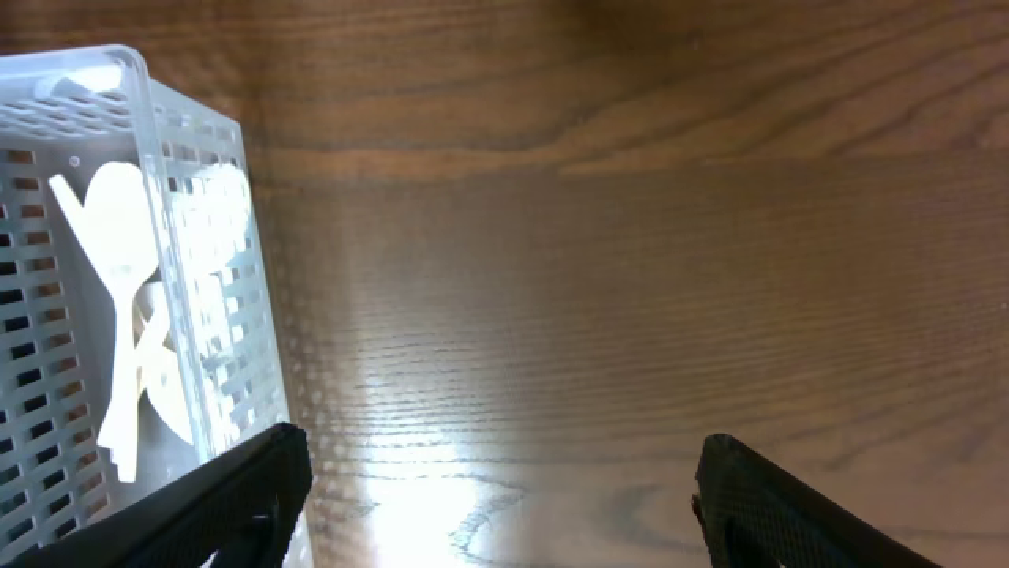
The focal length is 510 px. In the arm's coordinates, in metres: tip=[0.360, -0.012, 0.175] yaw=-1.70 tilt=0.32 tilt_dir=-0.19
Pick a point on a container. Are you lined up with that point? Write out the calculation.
Container: pixel (89, 115)
Going straight down, the gripper lands at: (493, 310)
Gap right in the image ≈ -0.180 m
Gap up in the image ≈ 0.093 m
Image right, in the arm's axes = (cos(yaw), sin(yaw)) = (cos(-1.70), sin(-1.70)) = (-0.129, -0.992)
Image up, in the arm's axes = (-sin(yaw), cos(yaw)) = (0.992, -0.129)
Move = gap right · image right + gap up · image up = -0.180 · (-0.129, -0.992) + 0.093 · (0.992, -0.129) = (0.115, 0.167) m
Goal = tip + move = (0.360, -0.012) + (0.115, 0.167) = (0.475, 0.155) m
Distance to move = √(0.115² + 0.167²) = 0.203 m
Lined up (within 0.02 m)? 0.203 ≥ 0.02, so no
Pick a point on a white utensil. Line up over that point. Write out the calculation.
White utensil: pixel (111, 223)
Going straight down, the gripper lands at: (493, 310)
Gap right in the image ≈ -0.191 m
Gap up in the image ≈ 0.045 m
Image right, in the arm's axes = (cos(yaw), sin(yaw)) = (cos(-1.70), sin(-1.70)) = (-0.129, -0.992)
Image up, in the arm's axes = (-sin(yaw), cos(yaw)) = (0.992, -0.129)
Move = gap right · image right + gap up · image up = -0.191 · (-0.129, -0.992) + 0.045 · (0.992, -0.129) = (0.069, 0.184) m
Goal = tip + move = (0.360, -0.012) + (0.069, 0.184) = (0.429, 0.172) m
Distance to move = √(0.069² + 0.184²) = 0.197 m
Already lined up (within 0.02 m)? 0.197 ≥ 0.02, so no
